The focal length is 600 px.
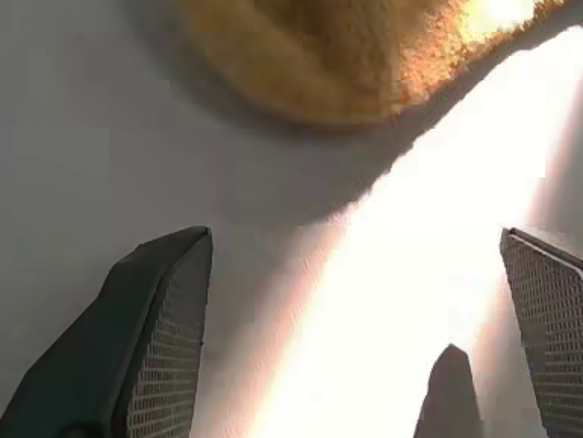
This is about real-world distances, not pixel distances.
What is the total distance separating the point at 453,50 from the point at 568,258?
5.7 centimetres

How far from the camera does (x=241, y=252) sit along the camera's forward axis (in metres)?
0.11

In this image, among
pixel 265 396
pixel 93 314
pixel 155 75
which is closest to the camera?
pixel 93 314

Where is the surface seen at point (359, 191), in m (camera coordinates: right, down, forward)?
(0.013, -0.005, 0.116)

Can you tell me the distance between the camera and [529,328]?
102 mm

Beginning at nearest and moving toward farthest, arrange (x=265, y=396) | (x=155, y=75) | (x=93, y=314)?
(x=93, y=314), (x=265, y=396), (x=155, y=75)

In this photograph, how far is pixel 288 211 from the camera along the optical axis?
11.2cm

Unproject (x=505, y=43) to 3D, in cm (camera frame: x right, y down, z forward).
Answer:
(5.1, -4.2, 14.0)

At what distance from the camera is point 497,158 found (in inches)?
4.89

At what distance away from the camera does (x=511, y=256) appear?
0.348 feet

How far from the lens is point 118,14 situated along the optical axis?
0.417 ft

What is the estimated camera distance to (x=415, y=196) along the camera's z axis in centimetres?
11.7

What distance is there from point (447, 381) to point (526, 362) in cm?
1.5

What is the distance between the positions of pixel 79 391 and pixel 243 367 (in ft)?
0.13

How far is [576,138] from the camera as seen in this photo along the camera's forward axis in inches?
5.09

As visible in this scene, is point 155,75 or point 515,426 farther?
point 155,75

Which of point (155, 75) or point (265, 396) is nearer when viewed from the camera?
point (265, 396)

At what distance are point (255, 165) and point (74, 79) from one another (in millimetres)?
40

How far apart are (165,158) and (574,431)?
8.1cm

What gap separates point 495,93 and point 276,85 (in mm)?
53

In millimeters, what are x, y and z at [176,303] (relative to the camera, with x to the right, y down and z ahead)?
(-17, 12, 88)

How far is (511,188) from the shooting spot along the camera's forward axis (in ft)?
0.40

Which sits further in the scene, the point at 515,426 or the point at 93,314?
the point at 515,426
